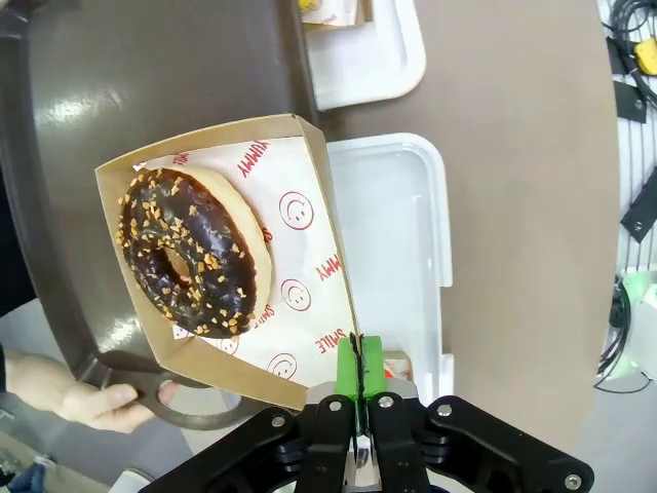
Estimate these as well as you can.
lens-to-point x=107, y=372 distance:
32.5 cm
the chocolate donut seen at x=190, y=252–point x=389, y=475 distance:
11.6 cm
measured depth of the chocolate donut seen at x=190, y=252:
14.9 cm
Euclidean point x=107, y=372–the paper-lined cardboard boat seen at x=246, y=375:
23.3 cm
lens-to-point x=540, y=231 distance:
40.7 cm
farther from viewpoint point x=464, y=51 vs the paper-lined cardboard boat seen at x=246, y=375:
Point x=464, y=51
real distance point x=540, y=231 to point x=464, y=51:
23.3 cm
